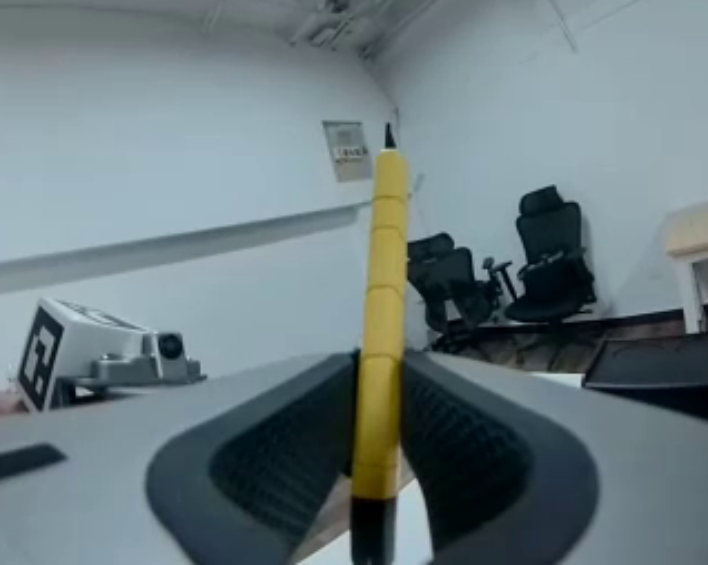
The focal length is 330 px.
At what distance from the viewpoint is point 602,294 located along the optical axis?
2099 mm

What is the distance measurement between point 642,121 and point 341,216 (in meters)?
2.258

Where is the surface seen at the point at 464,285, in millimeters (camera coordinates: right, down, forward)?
(750, 42, 2265)

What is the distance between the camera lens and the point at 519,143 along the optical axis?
215.9cm

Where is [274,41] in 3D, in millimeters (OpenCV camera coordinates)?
(-694, -1940, 2238)

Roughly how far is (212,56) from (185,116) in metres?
0.561

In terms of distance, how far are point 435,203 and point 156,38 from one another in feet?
8.594

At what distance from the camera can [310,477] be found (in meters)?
0.097

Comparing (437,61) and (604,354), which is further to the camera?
(437,61)

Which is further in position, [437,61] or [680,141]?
[437,61]

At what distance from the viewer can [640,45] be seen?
1304 mm

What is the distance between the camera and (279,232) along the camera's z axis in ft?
7.570

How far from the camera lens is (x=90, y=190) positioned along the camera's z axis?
153.2 centimetres

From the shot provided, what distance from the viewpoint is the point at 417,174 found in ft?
9.791

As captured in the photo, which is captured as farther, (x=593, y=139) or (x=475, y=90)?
(x=475, y=90)

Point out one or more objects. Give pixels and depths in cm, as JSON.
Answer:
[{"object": "knife", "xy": [379, 336], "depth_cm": 11.4}]

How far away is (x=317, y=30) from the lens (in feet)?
7.580

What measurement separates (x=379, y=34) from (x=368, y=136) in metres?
1.076
